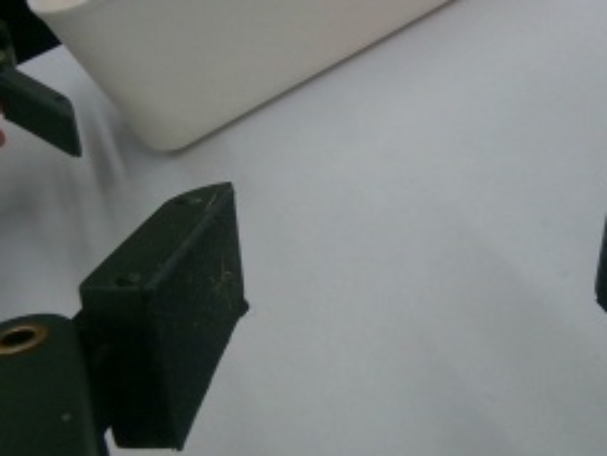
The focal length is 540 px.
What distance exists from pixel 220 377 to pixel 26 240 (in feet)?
0.523

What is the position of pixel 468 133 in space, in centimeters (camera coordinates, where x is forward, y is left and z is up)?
(25.9, -8.2, 4.7)

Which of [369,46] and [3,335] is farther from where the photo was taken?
[369,46]

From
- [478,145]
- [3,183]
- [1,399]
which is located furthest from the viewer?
[3,183]

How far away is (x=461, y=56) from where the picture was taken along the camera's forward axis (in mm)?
301

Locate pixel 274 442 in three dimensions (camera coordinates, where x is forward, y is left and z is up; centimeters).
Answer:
(19.3, 0.9, -7.5)

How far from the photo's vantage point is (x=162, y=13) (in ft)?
0.862

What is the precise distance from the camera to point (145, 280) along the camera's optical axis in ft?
0.244

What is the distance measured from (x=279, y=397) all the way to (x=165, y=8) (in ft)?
0.599

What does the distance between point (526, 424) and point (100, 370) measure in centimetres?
14.1

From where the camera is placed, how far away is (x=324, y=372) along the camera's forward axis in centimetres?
20.4

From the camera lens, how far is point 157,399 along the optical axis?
3.05 inches

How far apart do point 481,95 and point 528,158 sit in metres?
0.054

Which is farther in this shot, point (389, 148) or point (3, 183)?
point (3, 183)

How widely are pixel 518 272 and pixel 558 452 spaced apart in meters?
0.068

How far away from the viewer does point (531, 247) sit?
0.206 meters

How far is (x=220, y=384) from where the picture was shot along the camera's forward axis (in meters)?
0.216

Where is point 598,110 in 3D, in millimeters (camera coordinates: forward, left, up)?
(241, -141, 56)

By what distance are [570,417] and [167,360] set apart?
141 millimetres

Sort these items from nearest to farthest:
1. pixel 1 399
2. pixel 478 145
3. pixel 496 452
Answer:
pixel 1 399
pixel 496 452
pixel 478 145

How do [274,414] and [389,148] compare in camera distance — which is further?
[389,148]

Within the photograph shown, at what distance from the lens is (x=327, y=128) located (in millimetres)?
296

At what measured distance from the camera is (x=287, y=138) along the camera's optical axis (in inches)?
11.88
